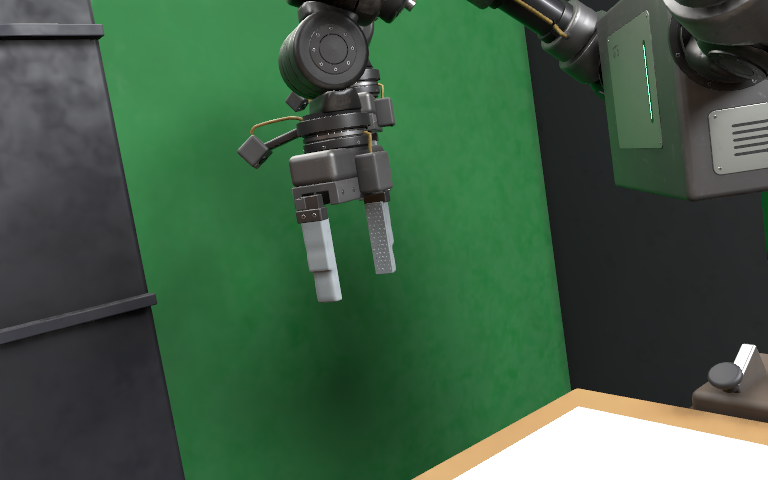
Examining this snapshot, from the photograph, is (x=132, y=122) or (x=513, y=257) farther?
(x=513, y=257)

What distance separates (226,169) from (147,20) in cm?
33.5

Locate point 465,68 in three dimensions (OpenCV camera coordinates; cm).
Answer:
(23.1, -48.6, 196.3)

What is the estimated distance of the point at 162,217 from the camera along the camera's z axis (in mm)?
1402

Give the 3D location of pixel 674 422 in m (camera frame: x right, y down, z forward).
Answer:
(0.197, 0.124, 0.470)

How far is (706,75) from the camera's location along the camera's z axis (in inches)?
29.54

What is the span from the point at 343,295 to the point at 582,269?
0.843m

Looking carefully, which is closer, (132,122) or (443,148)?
(132,122)

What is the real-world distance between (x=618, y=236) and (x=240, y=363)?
1153 millimetres

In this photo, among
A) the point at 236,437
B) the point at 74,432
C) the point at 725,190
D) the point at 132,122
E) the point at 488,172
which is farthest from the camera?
the point at 488,172

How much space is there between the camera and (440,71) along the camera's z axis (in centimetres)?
190.1

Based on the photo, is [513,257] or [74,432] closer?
[74,432]

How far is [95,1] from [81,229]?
2.141 ft

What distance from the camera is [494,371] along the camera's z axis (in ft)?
6.651

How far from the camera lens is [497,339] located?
203.7cm

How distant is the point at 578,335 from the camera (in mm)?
2196

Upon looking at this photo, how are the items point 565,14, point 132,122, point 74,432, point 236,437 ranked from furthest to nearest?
point 236,437 > point 132,122 > point 565,14 > point 74,432

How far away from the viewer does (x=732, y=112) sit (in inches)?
30.13

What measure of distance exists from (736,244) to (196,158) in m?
1.340

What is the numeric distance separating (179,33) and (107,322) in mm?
758

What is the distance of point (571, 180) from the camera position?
210.5 cm

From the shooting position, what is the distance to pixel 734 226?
5.771ft

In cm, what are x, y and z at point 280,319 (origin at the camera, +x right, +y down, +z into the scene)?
(-23.5, 18.1, 157.4)
